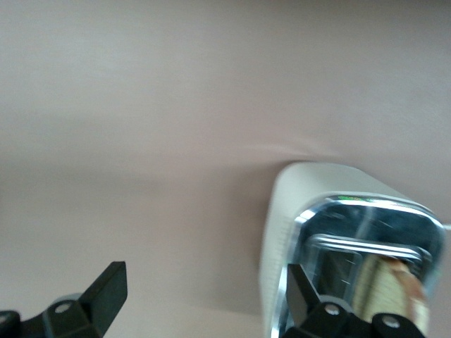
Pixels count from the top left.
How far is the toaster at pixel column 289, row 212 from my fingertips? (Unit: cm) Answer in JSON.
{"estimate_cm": 15.8}
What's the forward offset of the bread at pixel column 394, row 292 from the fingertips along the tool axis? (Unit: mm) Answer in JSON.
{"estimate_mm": 79}
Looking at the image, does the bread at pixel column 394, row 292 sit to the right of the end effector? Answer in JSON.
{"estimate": true}
